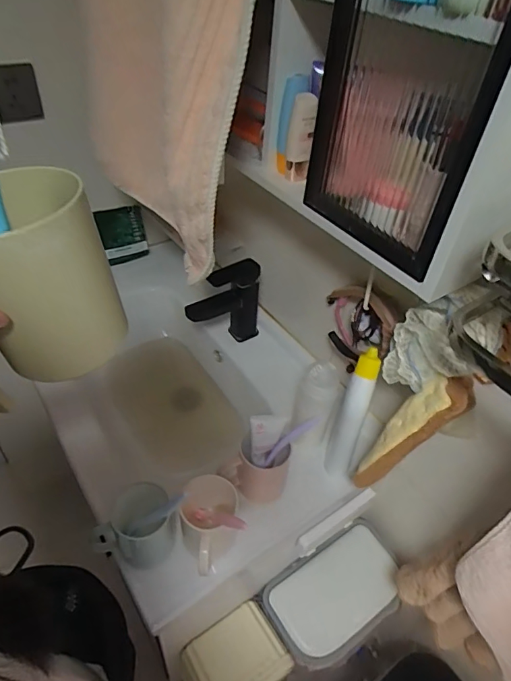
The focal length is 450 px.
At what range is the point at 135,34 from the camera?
1.964 ft

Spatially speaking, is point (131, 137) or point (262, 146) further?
point (131, 137)

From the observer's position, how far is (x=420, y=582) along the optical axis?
2.172ft

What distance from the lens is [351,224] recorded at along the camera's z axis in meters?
0.541

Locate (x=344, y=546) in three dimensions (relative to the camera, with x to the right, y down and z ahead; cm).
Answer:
(17.1, 39.7, 87.6)

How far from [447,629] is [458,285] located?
519mm

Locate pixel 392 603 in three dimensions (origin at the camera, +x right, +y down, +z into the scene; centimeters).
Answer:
(24.3, 46.8, 80.8)

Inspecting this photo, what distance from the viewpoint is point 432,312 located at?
21.19 inches

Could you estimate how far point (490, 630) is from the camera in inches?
20.76

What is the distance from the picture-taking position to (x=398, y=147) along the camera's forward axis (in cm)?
47.8

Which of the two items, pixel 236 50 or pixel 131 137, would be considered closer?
pixel 236 50

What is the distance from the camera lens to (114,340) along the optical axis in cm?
29.6

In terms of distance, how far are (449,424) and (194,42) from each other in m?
0.579

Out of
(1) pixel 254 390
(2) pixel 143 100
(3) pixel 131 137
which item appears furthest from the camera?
(1) pixel 254 390

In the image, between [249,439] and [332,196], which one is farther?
[249,439]

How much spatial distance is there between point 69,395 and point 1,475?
2.334 ft

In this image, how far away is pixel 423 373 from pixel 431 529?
1.401 ft

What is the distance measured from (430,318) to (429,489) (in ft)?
1.412

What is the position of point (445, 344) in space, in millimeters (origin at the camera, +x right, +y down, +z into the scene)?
(221, 5, 529)

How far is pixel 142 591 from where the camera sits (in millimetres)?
608

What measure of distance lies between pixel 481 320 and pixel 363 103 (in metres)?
0.276

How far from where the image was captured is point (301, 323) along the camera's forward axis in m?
1.033

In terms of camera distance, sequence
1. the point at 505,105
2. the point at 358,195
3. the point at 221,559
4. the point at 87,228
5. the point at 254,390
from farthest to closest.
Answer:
the point at 254,390
the point at 221,559
the point at 358,195
the point at 505,105
the point at 87,228
